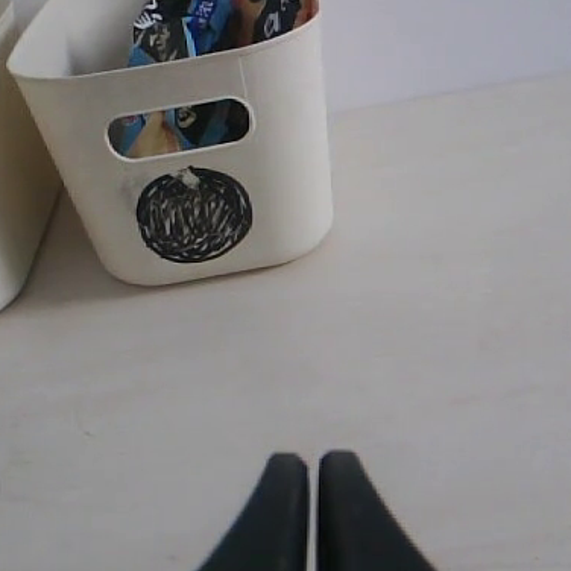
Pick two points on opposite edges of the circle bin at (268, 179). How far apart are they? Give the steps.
Actual size ≈ 16.0 cm
Edges: (43, 134), (325, 114)
Size in pixels = √((325 - 43)² + (134 - 114)²) = 283 px
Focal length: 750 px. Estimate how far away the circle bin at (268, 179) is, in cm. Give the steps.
Depth = focal length × actual size / size in pixels = 750 × 16.0 / 283 = 42.4 cm
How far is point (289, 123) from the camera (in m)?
0.427
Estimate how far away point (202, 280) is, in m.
0.484
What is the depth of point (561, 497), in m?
0.315
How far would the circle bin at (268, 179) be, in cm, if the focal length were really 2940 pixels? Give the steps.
Depth = focal length × actual size / size in pixels = 2940 × 16.0 / 283 = 166.2 cm
